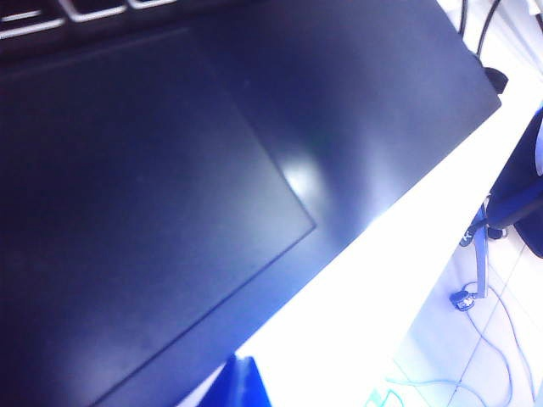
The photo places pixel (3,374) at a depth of 0.08 meters.
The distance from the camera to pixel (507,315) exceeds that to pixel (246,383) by 0.89 meters.
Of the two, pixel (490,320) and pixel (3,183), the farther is pixel (490,320).
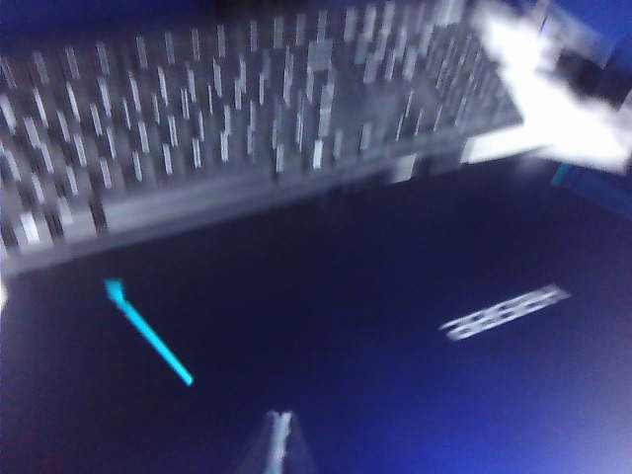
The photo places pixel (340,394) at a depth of 0.22 meters.
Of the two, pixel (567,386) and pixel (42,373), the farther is pixel (567,386).
